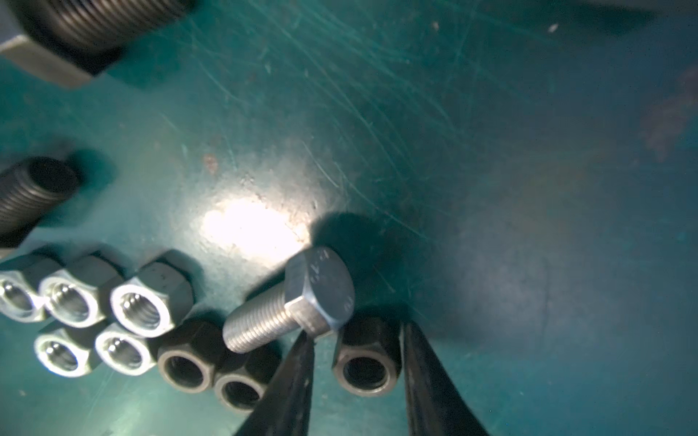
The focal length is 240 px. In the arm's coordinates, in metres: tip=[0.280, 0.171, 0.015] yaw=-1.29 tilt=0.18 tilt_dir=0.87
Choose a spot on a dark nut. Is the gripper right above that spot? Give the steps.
Dark nut: pixel (366, 365)
Where the gripper would land: (359, 353)
Gap right in the image ≈ 0.003 m
Gap up in the image ≈ -0.001 m
Image right, in the arm's axes = (cos(yaw), sin(yaw)) = (cos(-1.29), sin(-1.29)) = (0.277, -0.961)
Image up, in the arm's axes = (-sin(yaw), cos(yaw)) = (0.961, 0.277)
Move = gap right × image right + gap up × image up = 0.003 × (0.277, -0.961) + (-0.001) × (0.961, 0.277) = (0.000, -0.003) m
Target = tip + move = (0.280, 0.171) + (0.000, -0.003) = (0.280, 0.168) m
Distance to move = √(0.000² + (-0.003)²) = 0.003 m
Lined up (within 0.02 m)? 0.003 < 0.02, so yes
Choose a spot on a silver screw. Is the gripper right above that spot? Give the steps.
Silver screw: pixel (309, 302)
Where the gripper would land: (359, 353)
Gap right in the image ≈ -0.014 m
Gap up in the image ≈ 0.033 m
Image right, in the arm's axes = (cos(yaw), sin(yaw)) = (cos(-1.29), sin(-1.29)) = (0.277, -0.961)
Image up, in the arm's axes = (-sin(yaw), cos(yaw)) = (0.961, 0.277)
Move = gap right × image right + gap up × image up = -0.014 × (0.277, -0.961) + 0.033 × (0.961, 0.277) = (0.028, 0.023) m
Target = tip + move = (0.280, 0.171) + (0.028, 0.023) = (0.308, 0.194) m
Distance to move = √(0.028² + 0.023²) = 0.036 m
Lined up (within 0.02 m)? 0.036 ≥ 0.02, so no
